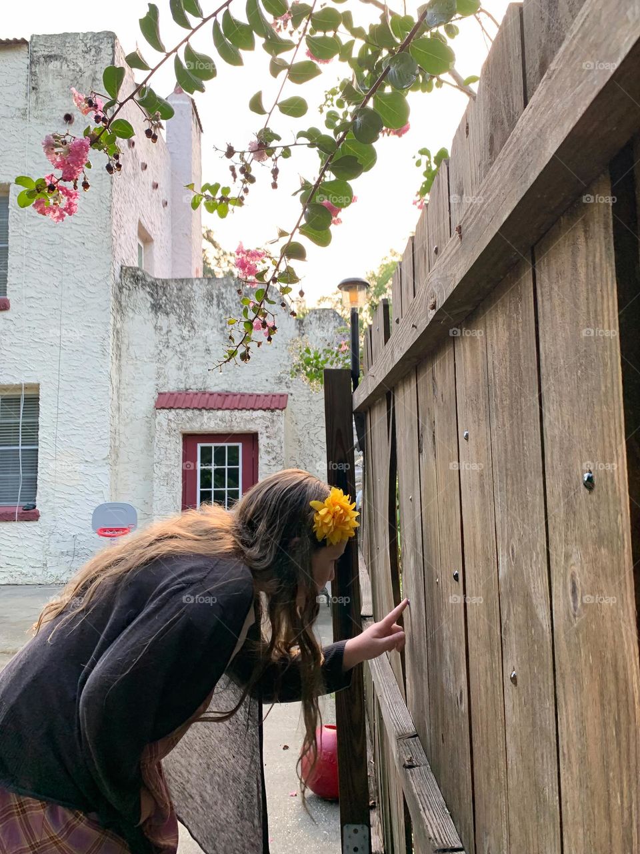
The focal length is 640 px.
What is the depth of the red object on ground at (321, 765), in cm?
328.3
